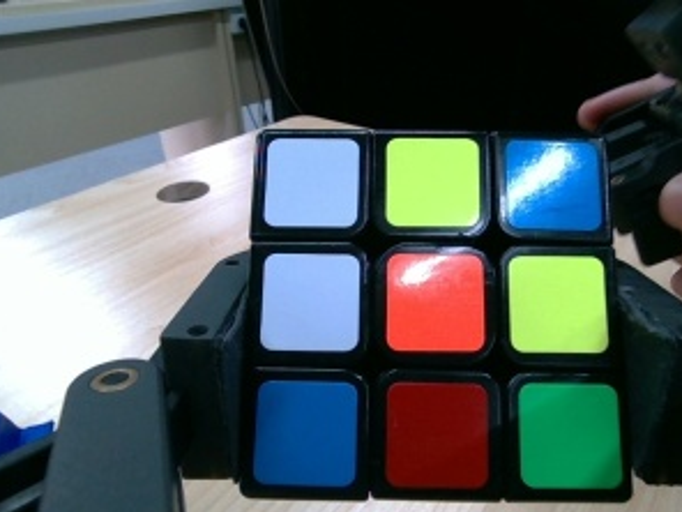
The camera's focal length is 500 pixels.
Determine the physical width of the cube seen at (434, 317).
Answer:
I'd say 6.1 cm.
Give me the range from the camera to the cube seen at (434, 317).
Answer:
It's roughly 8.3 cm from the lens.
